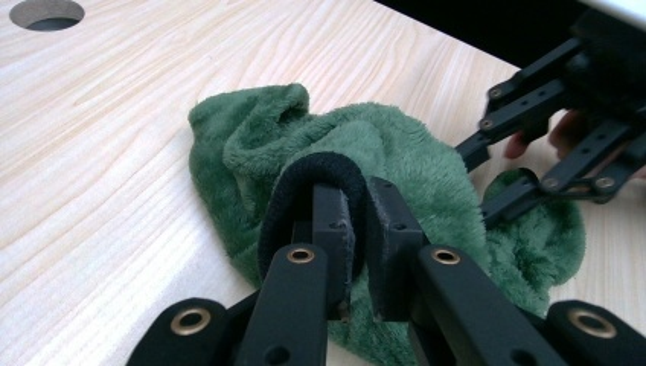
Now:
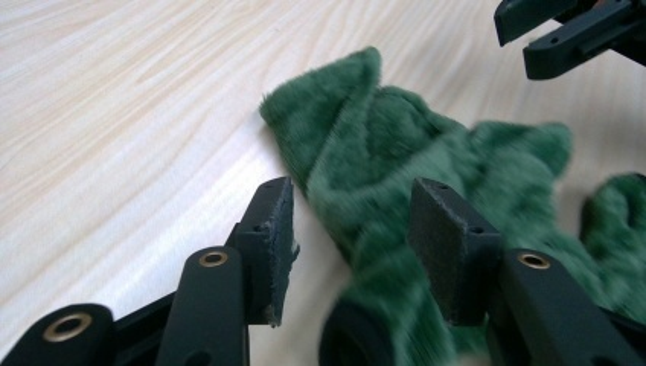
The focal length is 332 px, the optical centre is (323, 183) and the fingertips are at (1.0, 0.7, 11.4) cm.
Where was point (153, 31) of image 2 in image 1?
[92, 60]
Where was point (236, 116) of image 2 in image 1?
[169, 132]
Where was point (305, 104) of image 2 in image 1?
[227, 106]
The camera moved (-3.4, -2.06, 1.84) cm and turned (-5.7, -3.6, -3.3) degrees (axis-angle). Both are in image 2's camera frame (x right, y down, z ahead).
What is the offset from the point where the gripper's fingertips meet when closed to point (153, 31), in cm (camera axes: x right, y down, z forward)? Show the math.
Same point in image 1: (92, 60)
Lens distortion: small
Corrected for the turn = (92, 60) rotated by (5.7, 3.6, 3.3) degrees = (121, 14)
Disparity in x = 121 - 153 = -32 px
Pixels from centre = 121 - 323 = -202 px
Depth = (focal length × move right - pixels from centre × move ahead) / disparity = (332 × (-3.4) - (-202) × 1.84) / (-32) = (-1128.8 - (-371.68)) / (-32) = -757.12 / (-32) = 23.7 cm
Right of the camera ≈ -12.3 cm
Down from the camera ≈ -11.0 cm
Offset = (right, down, depth) - fingertips = (-12.3, -11.0, 23.7) - (1.0, 0.7, 11.4) = (-13.3, -11.7, 12.3) cm
Between the fingers? no
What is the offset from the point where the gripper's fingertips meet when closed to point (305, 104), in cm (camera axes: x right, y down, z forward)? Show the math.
Same point in image 1: (227, 106)
Lens distortion: small
Corrected for the turn = (227, 106) rotated by (5.7, 3.6, 3.3) degrees = (252, 67)
Disparity in x = 252 - 305 = -53 px
Pixels from centre = 252 - 323 = -71 px
Depth = (focal length × move right - pixels from centre × move ahead) / disparity = (332 × (-3.4) - (-71) × 1.84) / (-53) = (-1128.8 - (-130.64)) / (-53) = -998.16 / (-53) = 18.8 cm
Right of the camera = (x - centre x) × depth / focal length = (305 - 323) × 18.8 / 332 = -1.0 cm
Down from the camera = (y - centre y) × depth / focal length = (104 - 183) × 18.8 / 332 = -4.5 cm
Offset = (right, down, depth) - fingertips = (-1.0, -4.5, 18.8) - (1.0, 0.7, 11.4) = (-2.0, -5.2, 7.4) cm
Between the fingers? no
